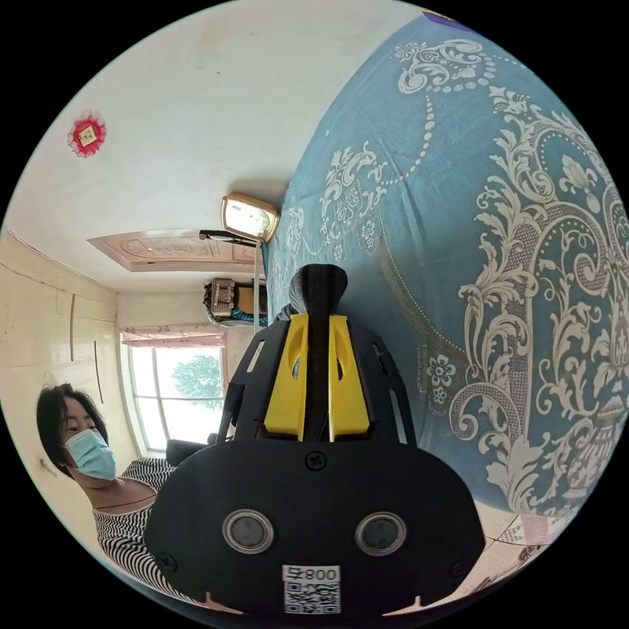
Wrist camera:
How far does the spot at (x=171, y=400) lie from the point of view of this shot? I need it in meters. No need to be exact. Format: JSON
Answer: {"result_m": 3.10}
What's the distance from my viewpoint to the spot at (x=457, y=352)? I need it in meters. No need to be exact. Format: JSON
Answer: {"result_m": 0.19}
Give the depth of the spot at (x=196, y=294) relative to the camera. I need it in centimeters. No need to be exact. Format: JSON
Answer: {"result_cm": 316}
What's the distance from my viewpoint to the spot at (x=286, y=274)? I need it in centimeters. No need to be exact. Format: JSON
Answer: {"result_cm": 96}
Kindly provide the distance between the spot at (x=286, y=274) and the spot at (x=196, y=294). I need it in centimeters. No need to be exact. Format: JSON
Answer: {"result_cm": 313}
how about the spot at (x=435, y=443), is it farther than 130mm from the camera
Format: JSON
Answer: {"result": true}
